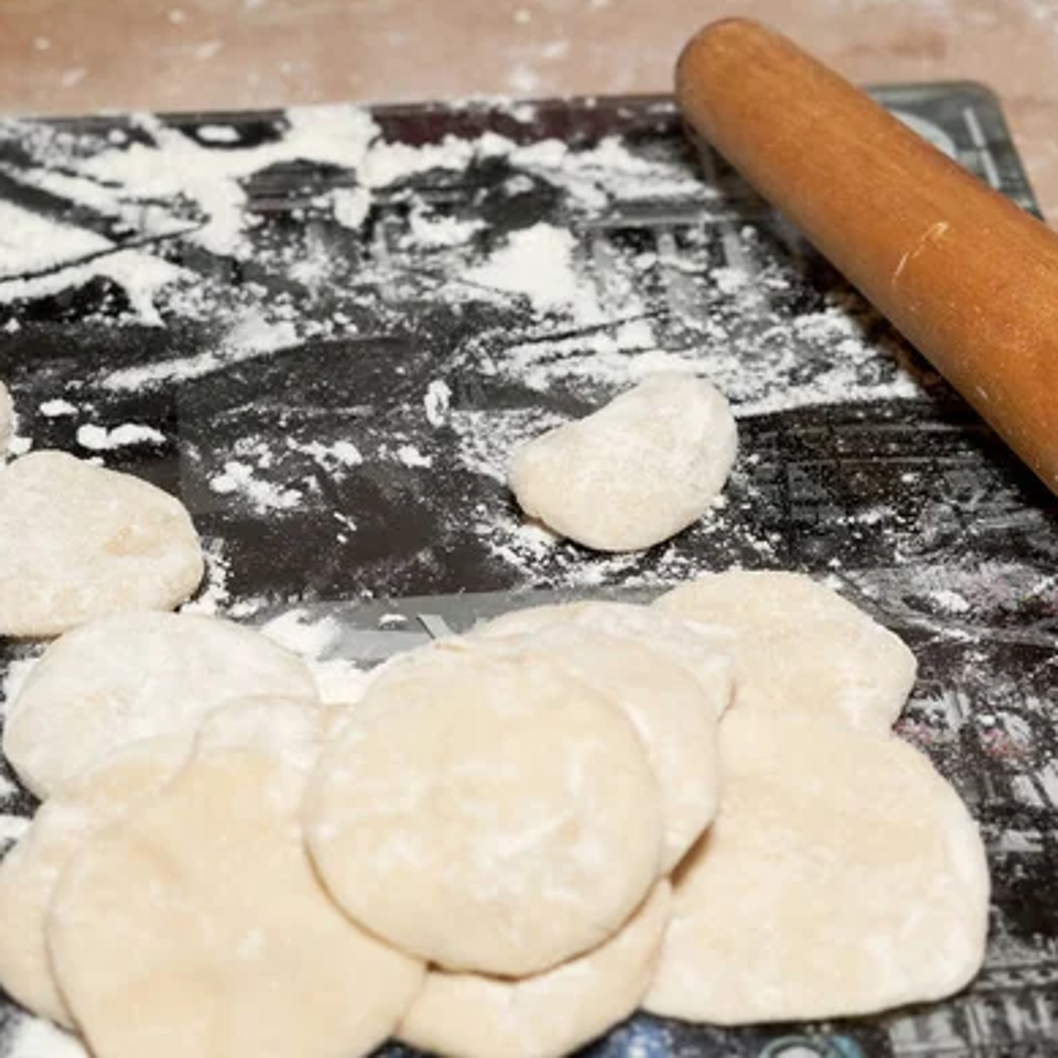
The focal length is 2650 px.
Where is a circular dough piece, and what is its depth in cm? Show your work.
Location: (485, 811)
Edges: (319, 760), (656, 866)
Apparent size = sqrt((656 - 319)^2 + (866 - 760)^2) = 353 px
Real size ≈ 7.3 cm
Distance from the camera = focal length * real size / apparent size = 2650 * 7.3 / 353 = 54.8 cm
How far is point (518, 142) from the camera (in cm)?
79.9
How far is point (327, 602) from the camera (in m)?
0.649
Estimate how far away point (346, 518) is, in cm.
66.9
